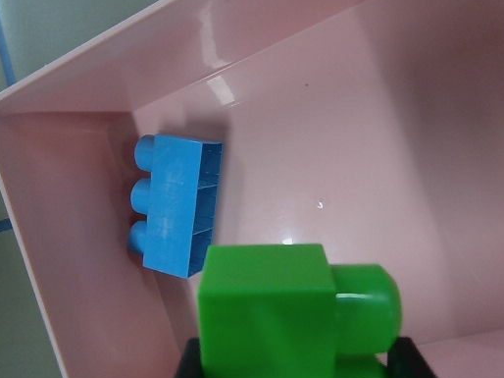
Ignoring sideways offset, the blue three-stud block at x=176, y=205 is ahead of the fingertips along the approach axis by 15.3cm.
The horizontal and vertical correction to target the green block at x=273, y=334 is 0.9cm to the left and 2.2cm up.
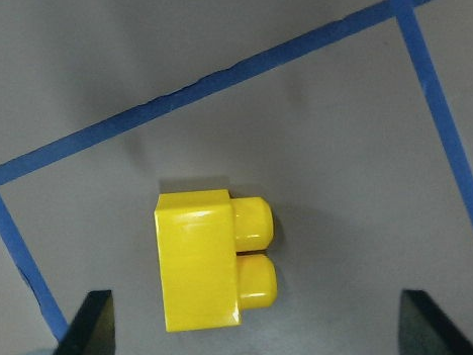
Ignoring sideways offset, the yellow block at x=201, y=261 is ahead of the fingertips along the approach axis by 6.2cm.
